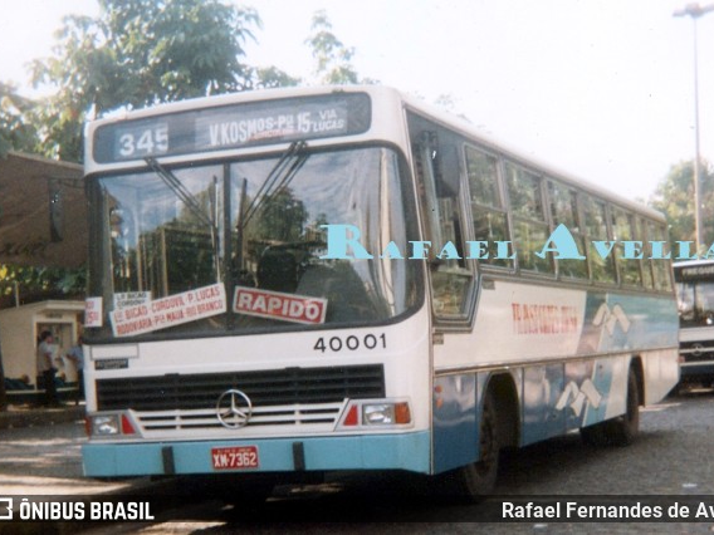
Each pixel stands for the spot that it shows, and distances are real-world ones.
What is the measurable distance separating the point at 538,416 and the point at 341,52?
742 inches

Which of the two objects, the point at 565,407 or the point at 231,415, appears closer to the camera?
the point at 231,415

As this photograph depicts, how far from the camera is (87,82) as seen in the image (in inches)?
1029

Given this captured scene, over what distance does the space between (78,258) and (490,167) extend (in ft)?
30.6

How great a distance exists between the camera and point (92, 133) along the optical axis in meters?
9.19

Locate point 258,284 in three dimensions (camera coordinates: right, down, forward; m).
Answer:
(-0.69, 0.12, 8.41)

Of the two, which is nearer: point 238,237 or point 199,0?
point 238,237

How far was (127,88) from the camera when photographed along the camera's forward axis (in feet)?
86.8

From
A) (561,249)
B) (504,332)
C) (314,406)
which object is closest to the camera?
(314,406)

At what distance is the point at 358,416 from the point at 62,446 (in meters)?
8.83

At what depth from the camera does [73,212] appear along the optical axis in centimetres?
1794

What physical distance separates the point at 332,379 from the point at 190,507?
2.94 meters

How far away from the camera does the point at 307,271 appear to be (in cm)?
835

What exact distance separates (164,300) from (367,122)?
76.1 inches

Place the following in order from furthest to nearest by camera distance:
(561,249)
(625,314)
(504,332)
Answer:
(625,314) > (561,249) > (504,332)

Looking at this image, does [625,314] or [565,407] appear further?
[625,314]

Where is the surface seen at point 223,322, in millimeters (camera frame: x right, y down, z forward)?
(-938, 383, 8460)

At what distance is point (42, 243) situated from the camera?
1739 cm

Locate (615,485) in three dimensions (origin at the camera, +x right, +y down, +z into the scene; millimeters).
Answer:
(2377, 2007, 11085)

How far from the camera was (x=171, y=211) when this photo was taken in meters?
8.68

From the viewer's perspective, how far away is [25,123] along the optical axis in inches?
497

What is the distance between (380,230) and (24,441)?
10.5m

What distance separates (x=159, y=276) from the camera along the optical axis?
8.67m
